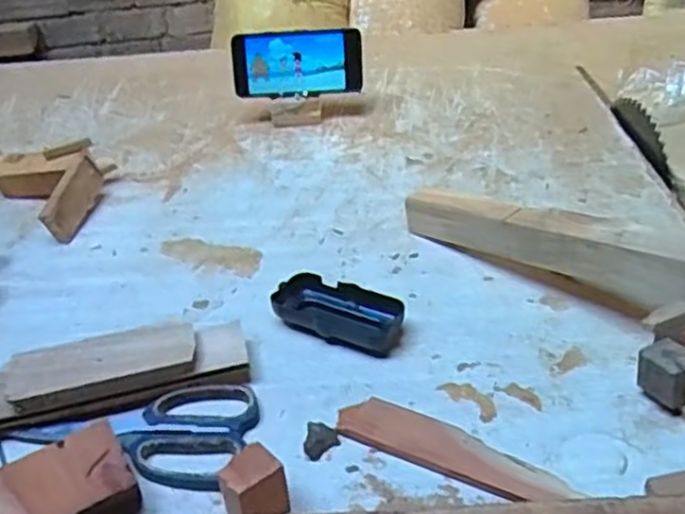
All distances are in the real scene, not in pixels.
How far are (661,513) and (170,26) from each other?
6.668 ft

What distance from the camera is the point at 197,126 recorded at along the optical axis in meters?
0.95

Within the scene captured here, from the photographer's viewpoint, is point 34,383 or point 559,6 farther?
point 559,6

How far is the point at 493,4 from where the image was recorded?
198.0 cm

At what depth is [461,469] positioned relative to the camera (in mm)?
476

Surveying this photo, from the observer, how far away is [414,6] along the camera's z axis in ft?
5.91

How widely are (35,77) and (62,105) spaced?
139 millimetres

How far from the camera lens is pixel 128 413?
1.724 ft

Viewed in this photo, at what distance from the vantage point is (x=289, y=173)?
83.9cm

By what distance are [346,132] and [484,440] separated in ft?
1.70

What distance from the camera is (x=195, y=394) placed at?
542 mm

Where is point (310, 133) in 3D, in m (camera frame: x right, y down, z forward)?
(-0.041, -0.159, 0.926)

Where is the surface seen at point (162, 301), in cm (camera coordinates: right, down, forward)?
(-16.3, 4.1, 65.0)

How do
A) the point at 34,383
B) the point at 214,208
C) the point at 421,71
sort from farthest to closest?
the point at 421,71, the point at 214,208, the point at 34,383

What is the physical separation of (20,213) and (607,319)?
61.8 cm

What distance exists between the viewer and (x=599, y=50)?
1080 mm

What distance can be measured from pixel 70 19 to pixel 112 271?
165.0 centimetres

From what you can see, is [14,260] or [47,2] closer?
[14,260]

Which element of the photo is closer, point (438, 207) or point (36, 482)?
point (36, 482)

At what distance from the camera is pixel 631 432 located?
49.8 centimetres

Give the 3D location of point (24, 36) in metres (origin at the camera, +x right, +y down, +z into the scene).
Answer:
(-0.863, -0.598, 1.934)

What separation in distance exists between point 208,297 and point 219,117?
0.40 m

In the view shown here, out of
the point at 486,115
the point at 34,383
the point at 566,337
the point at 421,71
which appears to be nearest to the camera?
the point at 34,383
